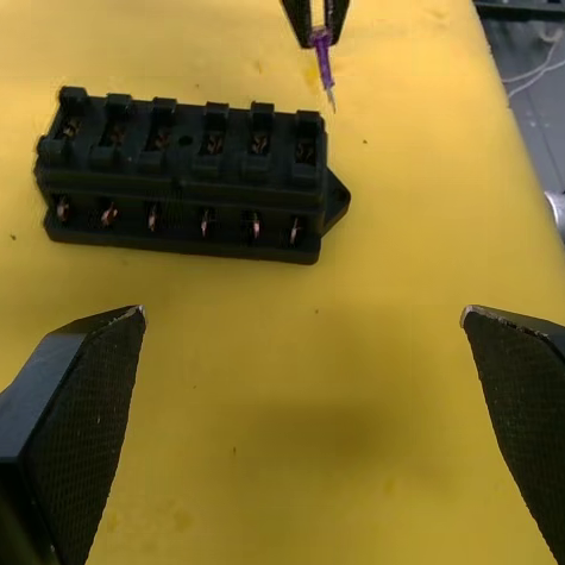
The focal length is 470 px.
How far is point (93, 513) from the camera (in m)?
0.074
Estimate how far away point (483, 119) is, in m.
0.184
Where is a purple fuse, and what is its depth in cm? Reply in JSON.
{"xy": [321, 35], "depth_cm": 13.5}
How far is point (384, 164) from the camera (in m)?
0.167
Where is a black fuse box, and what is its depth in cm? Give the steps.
Pixel: (213, 179)
Endpoints: (37, 161), (347, 189)
Size in the image = √((347 − 37)² + (189 − 161)²) = 311 px
True size ≈ 9.6 cm
Depth = focal length × true size ÷ size in the image = 470 × 9.6 ÷ 311 = 14.5 cm
